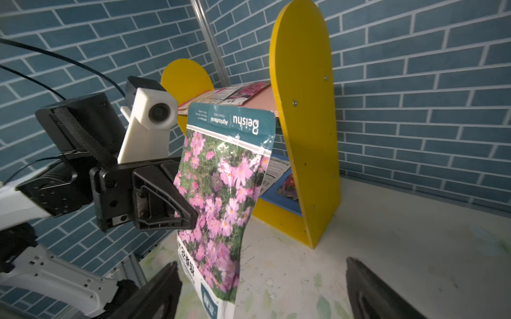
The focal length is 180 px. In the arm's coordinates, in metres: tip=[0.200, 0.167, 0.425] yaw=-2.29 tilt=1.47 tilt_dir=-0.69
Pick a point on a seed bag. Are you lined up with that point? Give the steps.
Seed bag: pixel (229, 137)
Going straight down, the gripper lands: below the image
Error right in the image ≈ -0.014 m
Error up in the image ≈ 0.082 m
Image right, in the arm's axes = (cos(yaw), sin(yaw)) = (cos(-2.29), sin(-2.29)) = (-0.659, -0.752)
Image up, in the arm's axes = (-sin(yaw), cos(yaw)) = (0.752, -0.659)
Move = error right · image right + error up · image up = -0.014 · (-0.659, -0.752) + 0.082 · (0.752, -0.659) = (0.071, -0.044) m
Goal = tip + move = (0.200, 0.167) + (0.071, -0.044) = (0.271, 0.123) m
Length of the move = √(0.071² + (-0.044)²) = 0.084 m
Lined up (within 0.02 m)? 0.084 ≥ 0.02, so no
